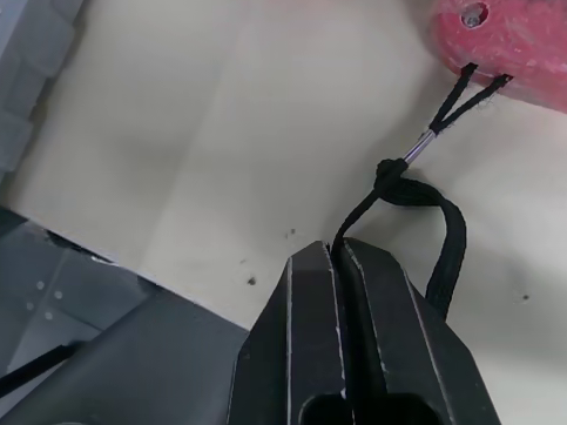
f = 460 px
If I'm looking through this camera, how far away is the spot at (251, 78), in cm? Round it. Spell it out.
eleven centimetres
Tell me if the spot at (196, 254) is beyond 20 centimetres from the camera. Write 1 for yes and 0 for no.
0
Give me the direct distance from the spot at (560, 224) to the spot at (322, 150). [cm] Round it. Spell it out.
five centimetres
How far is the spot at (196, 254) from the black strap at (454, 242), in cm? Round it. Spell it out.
six centimetres
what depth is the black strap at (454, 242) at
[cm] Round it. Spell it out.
nine centimetres
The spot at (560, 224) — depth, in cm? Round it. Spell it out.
nine centimetres
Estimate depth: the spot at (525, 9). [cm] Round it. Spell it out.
eight centimetres
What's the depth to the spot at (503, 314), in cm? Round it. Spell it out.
nine centimetres
